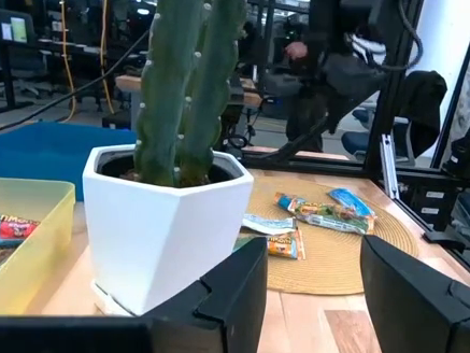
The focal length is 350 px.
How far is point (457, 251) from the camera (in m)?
0.547
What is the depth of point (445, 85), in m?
2.502
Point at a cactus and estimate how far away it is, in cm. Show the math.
Position in the image: (198, 23)
Opposite edges: (142, 80), (229, 96)
Size in the image = √((229 − 142)² + (96 − 80)²) = 88 px
True size ≈ 6.5 cm
Distance = focal length × true size / size in the image = 350 × 6.5 / 88 = 25.9 cm
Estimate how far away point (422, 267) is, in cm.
8.1
